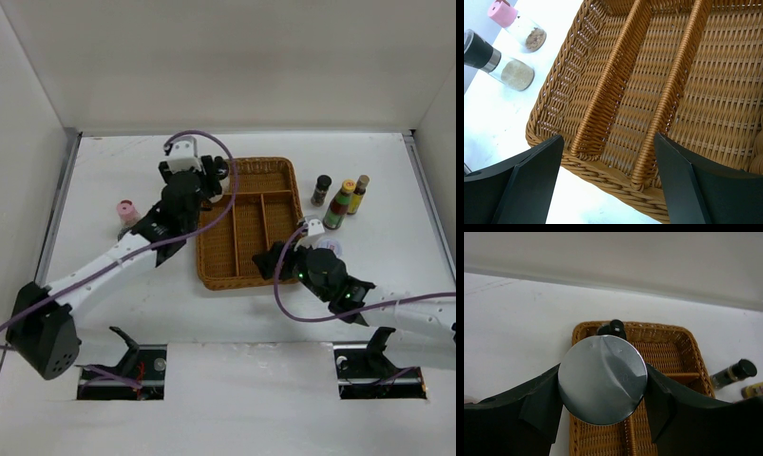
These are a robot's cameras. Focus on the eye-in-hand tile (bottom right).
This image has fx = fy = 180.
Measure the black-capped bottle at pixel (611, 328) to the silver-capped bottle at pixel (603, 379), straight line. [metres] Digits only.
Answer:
0.191
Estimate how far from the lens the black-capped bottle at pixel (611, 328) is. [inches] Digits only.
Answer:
11.8
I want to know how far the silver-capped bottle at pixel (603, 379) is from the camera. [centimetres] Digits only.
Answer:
11.4
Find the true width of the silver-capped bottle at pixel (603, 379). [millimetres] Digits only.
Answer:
56
